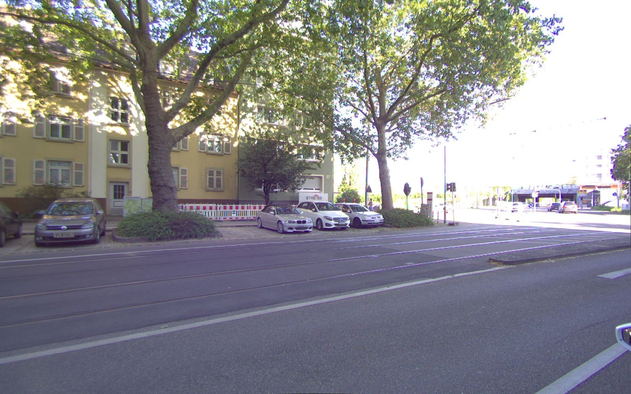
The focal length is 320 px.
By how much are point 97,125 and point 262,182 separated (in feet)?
39.1

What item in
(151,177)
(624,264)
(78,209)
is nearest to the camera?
(624,264)

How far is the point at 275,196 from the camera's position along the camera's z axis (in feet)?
97.1

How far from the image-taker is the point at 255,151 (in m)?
24.3

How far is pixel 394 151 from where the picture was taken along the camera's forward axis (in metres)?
26.3

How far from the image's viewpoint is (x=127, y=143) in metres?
23.5

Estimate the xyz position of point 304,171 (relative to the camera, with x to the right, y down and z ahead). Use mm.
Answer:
(-1085, -2244, 26930)

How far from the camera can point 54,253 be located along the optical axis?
853cm

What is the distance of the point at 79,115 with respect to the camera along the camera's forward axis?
22.0 meters

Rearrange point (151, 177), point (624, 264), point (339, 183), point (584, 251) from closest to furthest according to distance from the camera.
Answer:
point (624, 264)
point (584, 251)
point (151, 177)
point (339, 183)

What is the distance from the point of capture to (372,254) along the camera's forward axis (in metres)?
8.29

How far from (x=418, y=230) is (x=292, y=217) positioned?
609cm

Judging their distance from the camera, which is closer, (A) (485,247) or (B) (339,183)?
(A) (485,247)

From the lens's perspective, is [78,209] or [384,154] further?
[384,154]

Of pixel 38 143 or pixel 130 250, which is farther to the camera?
pixel 38 143

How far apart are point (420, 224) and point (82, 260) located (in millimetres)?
17666

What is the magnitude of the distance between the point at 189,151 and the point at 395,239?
65.1 ft

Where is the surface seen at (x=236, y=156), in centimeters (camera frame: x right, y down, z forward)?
(-654, -331, 2586)

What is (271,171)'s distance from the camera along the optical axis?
25040 millimetres

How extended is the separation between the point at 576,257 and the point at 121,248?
40.8 feet

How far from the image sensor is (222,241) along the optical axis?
36.8ft

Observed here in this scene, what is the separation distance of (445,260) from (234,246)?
5960mm

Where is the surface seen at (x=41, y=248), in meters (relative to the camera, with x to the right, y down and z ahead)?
(-8.75, 1.51, 10.25)
